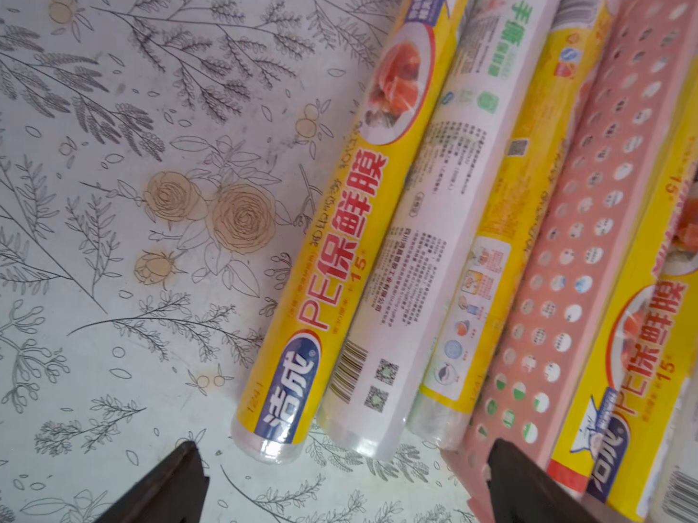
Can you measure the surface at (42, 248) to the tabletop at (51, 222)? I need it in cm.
~1.4 cm
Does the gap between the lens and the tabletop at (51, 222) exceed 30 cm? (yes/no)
no
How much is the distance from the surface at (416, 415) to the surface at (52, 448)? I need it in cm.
~19.8 cm
